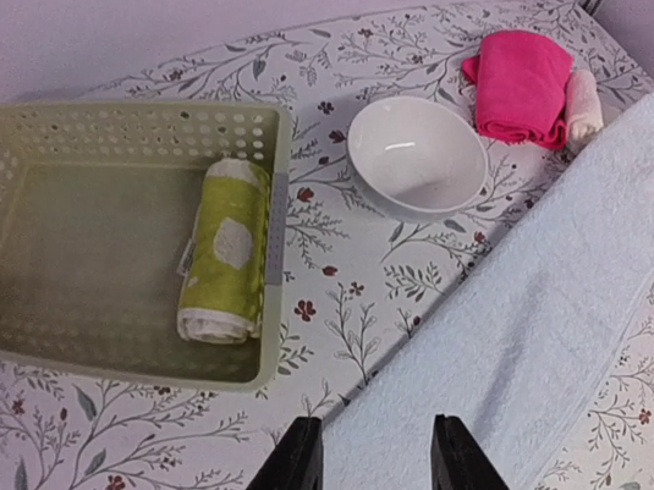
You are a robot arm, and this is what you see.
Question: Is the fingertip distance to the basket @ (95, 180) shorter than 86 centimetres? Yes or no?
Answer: yes

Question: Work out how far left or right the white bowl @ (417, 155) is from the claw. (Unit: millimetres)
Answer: right by 37 millimetres

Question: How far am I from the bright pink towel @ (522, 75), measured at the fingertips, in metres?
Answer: 0.446 metres

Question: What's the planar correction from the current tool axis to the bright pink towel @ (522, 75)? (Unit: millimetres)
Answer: right by 167 millimetres and up by 52 millimetres

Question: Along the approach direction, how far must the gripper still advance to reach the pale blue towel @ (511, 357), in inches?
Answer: 7.5 inches

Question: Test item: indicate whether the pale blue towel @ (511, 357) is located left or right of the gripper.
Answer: right

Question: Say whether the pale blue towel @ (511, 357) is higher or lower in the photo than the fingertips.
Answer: higher

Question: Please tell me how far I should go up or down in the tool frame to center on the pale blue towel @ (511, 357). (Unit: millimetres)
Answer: down by 161 millimetres

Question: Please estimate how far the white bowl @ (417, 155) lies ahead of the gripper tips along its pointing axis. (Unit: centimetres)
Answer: 30.8 centimetres

